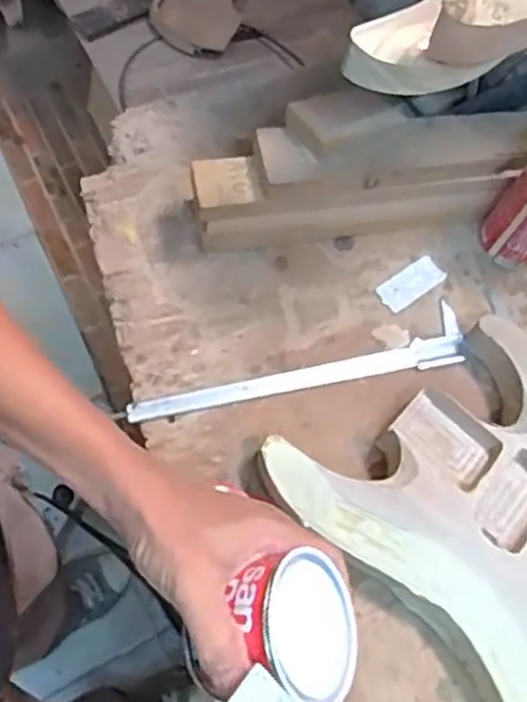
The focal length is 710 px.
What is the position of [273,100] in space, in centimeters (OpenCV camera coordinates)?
(1.3, -29.4, 79.8)

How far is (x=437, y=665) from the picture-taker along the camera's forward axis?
2.095 feet

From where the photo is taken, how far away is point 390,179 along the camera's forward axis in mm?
685

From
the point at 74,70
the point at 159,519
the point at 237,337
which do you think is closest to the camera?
the point at 159,519

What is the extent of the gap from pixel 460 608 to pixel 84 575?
0.80m

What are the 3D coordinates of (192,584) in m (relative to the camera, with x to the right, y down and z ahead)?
(-0.040, 0.119, 0.418)

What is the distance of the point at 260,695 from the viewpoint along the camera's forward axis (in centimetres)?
39.9

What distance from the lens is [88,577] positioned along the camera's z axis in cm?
125.4

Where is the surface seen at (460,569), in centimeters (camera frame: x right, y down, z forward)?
(14.9, 15.9, 62.0)

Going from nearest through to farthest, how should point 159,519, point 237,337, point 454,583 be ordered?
point 159,519 < point 454,583 < point 237,337

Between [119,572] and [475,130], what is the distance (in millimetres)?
919

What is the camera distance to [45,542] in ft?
2.66

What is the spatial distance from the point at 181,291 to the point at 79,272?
0.83 m

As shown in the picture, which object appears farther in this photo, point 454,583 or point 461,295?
point 461,295

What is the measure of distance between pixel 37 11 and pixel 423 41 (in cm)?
151.5

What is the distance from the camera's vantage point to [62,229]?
1.53 m

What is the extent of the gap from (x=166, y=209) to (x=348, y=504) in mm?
345

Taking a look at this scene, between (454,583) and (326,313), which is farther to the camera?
(326,313)

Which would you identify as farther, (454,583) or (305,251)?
(305,251)

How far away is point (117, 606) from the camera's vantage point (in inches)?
49.32

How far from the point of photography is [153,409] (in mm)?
676

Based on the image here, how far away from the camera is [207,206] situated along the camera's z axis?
673mm

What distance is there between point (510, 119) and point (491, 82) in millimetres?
56
